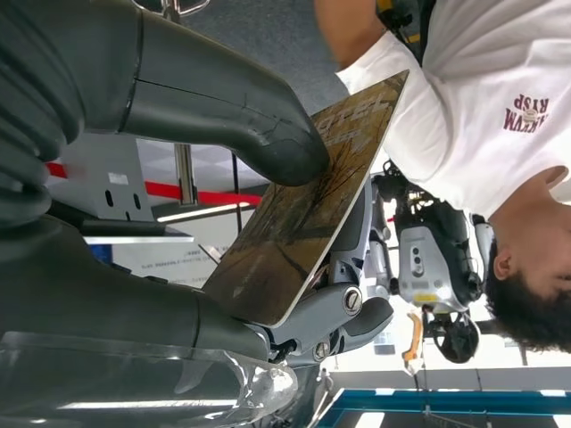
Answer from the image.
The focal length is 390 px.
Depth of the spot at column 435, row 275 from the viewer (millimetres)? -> The camera is 1417 millimetres from the spot at column 435, row 275.
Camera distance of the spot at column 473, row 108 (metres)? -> The spot at column 473, row 108 sits about 0.609 metres away.
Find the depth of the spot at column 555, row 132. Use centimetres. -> Roughly 61.8 centimetres from the viewpoint.
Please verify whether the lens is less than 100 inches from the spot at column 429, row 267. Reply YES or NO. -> YES
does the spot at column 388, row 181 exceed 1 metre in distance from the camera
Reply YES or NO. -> YES
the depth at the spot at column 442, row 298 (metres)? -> Somewhere near 1.391 metres.
